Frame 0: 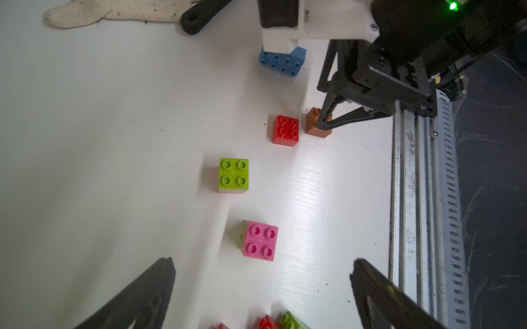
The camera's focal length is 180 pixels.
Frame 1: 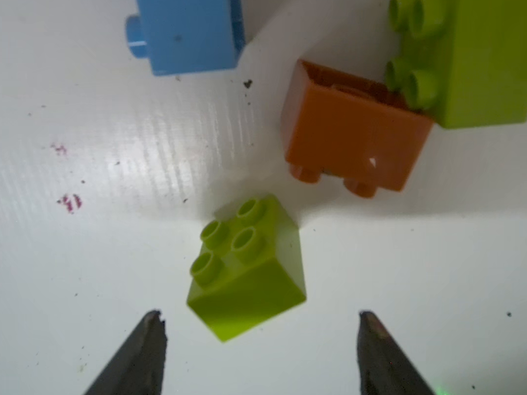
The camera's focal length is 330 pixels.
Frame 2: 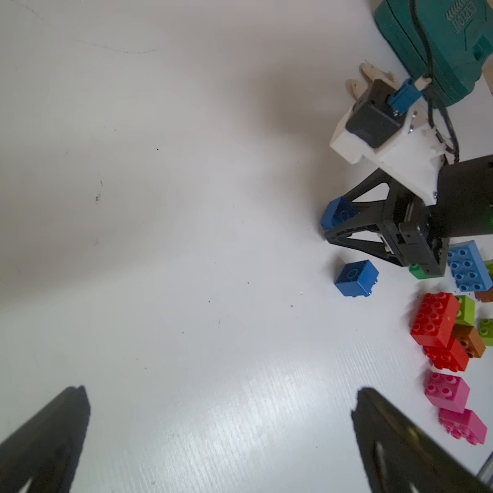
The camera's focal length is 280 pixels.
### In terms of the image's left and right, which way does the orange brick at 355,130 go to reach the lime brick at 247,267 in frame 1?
left

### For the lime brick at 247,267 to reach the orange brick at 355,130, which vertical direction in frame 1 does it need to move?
up

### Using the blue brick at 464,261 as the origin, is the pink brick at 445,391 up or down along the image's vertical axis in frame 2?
down

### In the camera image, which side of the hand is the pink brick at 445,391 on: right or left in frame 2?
right

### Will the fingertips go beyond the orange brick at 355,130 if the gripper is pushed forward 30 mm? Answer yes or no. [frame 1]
yes

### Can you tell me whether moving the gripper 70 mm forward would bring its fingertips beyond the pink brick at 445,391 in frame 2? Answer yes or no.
no

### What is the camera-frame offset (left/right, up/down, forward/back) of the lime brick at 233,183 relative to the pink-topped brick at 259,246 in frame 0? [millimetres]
27 mm to the left, 58 mm up and 9 mm forward

